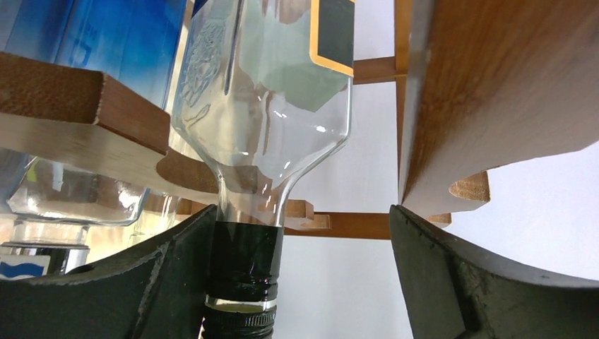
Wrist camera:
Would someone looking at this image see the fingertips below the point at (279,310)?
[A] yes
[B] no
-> B
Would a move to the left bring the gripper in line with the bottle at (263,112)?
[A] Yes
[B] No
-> A
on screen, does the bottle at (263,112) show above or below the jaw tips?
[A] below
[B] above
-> B
